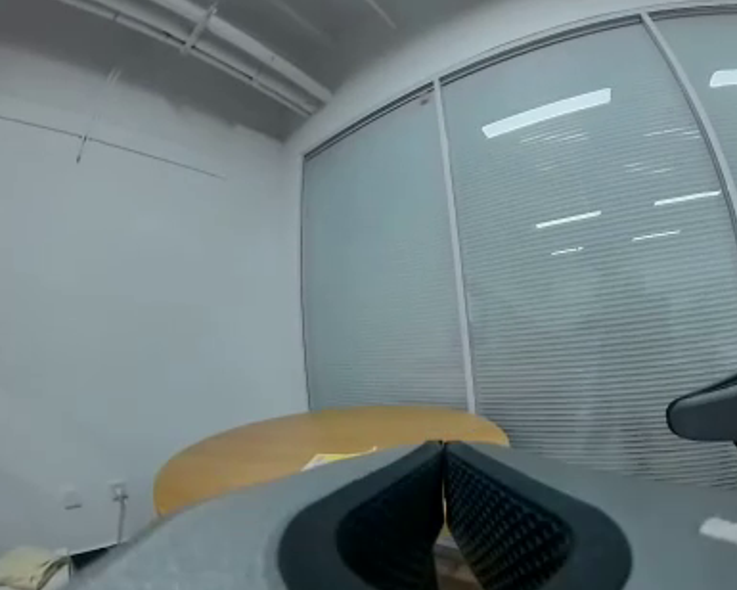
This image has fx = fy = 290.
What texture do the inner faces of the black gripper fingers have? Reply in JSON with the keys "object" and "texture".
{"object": "gripper fingers", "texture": "small raised bumps in a grid"}

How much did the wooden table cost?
The photo can't show what the table cost.

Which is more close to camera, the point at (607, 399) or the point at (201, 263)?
the point at (607, 399)

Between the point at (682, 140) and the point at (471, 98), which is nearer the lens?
the point at (682, 140)

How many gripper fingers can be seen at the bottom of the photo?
Two fingers

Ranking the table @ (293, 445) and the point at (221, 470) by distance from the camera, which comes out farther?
the table @ (293, 445)

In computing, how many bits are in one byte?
Eight bits

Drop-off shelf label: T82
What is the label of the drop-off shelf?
The drop-off shelf is labelled T82.

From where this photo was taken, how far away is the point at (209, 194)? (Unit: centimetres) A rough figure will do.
about 185 centimeters

